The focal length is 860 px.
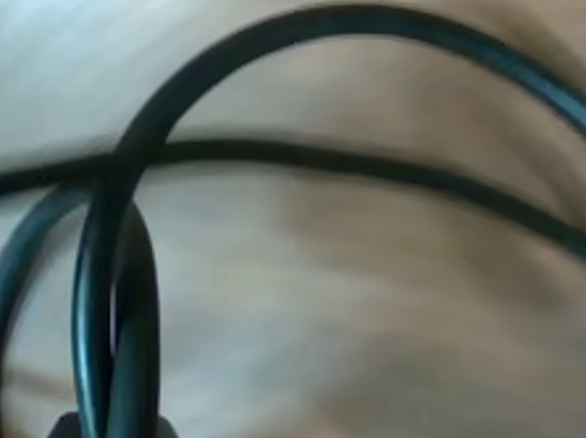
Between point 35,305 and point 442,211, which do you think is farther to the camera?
point 35,305

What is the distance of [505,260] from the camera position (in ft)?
0.37

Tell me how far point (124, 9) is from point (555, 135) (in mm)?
56

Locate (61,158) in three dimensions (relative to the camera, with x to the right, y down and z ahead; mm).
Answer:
(-34, -9, 123)

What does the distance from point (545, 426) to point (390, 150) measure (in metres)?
0.04

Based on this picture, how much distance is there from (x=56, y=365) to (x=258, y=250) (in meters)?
0.04

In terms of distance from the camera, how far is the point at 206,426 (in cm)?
13.3

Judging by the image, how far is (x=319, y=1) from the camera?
107 millimetres

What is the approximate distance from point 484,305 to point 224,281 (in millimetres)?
34

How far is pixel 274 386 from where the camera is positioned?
0.13m

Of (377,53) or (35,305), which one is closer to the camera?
(377,53)

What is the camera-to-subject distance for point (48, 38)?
117mm

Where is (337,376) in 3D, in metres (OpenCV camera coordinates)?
(0.005, 0.022, 0.124)

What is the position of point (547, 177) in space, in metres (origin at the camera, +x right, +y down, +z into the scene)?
(0.029, -0.005, 0.108)

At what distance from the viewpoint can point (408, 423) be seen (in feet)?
0.41

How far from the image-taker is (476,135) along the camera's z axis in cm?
10.8

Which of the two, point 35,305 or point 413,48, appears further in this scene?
point 35,305

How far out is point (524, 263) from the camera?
11.2 cm

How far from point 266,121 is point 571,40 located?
3.7 cm

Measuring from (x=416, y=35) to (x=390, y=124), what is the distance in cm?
1.2

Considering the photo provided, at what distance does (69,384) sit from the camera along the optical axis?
0.446 feet
